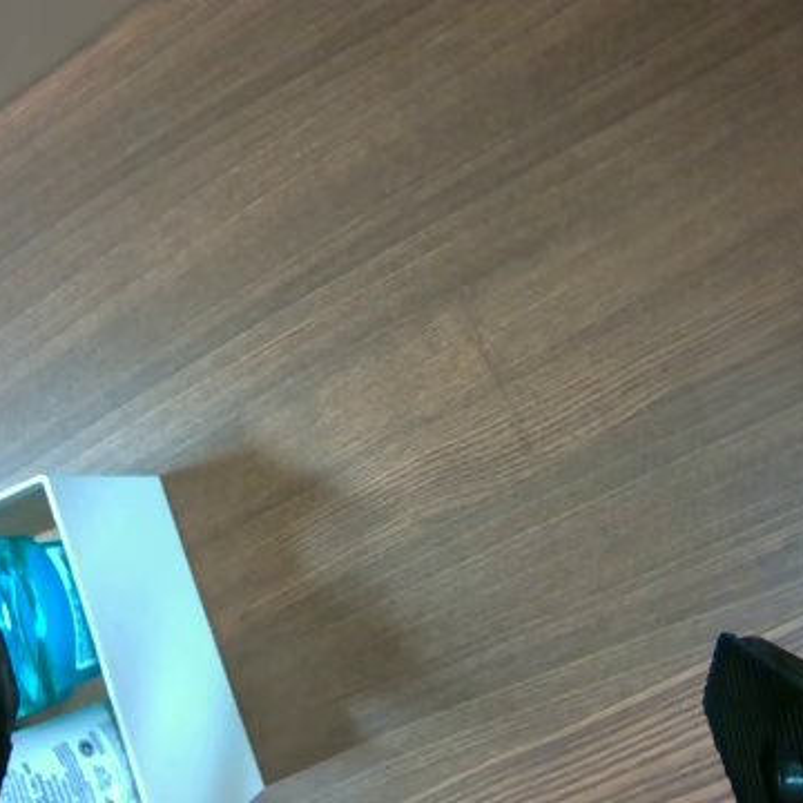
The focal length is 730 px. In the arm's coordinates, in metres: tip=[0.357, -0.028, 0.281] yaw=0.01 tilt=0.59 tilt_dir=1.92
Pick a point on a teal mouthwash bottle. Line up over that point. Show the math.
Teal mouthwash bottle: at (12, 592)
Where the gripper would land: (506, 535)
Offset right in the image: about -0.197 m
Offset up in the image: about -0.020 m
Image right, in the arm's axes = (cos(yaw), sin(yaw)) = (cos(0.01), sin(0.01)) = (1.000, 0.010)
Image up, in the arm's axes = (-sin(yaw), cos(yaw)) = (-0.010, 1.000)
Move = offset right * image right + offset up * image up = -0.197 * (1.000, 0.010) + (-0.020) * (-0.010, 1.000) = (-0.197, -0.022) m
Goal = tip + move = (0.357, -0.028) + (-0.197, -0.022) = (0.160, -0.050) m
Distance to move = sqrt((-0.197)^2 + (-0.022)^2) = 0.198 m
Lined up already (within 0.02 m)? 0.198 >= 0.02, so no
